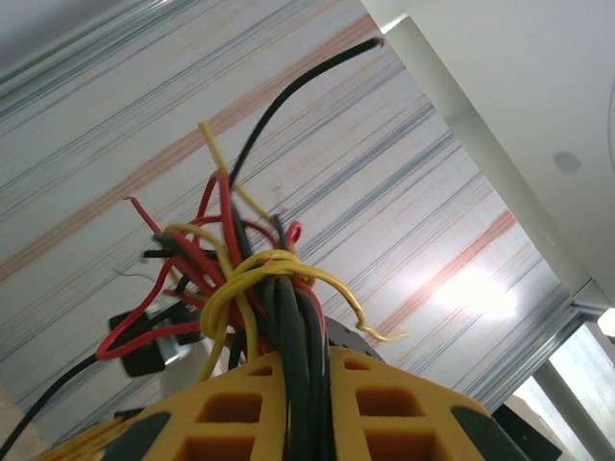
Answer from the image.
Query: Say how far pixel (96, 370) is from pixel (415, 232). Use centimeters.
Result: 66.4 cm
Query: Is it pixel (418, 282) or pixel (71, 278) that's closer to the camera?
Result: pixel (71, 278)
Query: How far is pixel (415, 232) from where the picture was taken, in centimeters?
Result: 79.2 cm
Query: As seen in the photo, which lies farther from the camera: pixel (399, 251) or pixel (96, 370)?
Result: pixel (399, 251)
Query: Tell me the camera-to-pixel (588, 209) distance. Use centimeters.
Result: 216.4 cm
